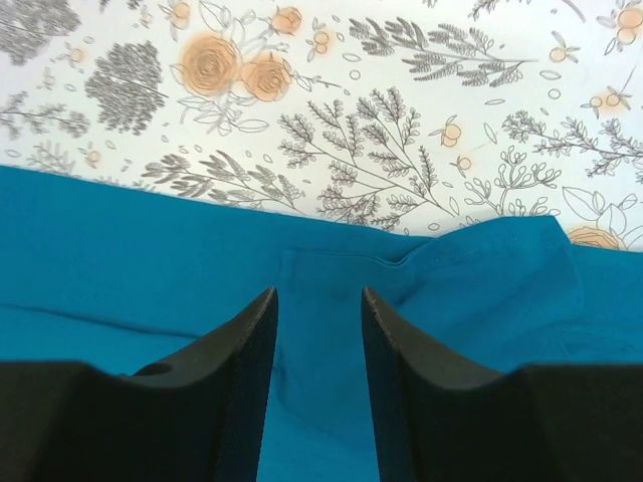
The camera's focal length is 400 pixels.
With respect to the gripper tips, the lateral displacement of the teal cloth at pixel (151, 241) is 11.0 centimeters to the left.
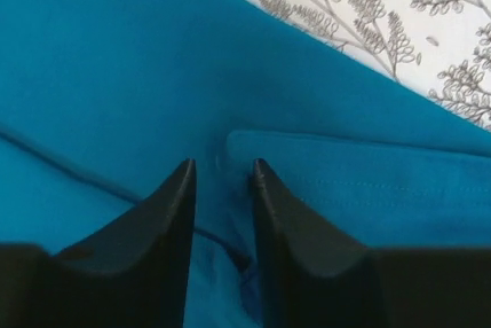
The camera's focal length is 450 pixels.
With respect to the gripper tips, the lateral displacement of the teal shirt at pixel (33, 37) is 7.2 centimeters to the left.
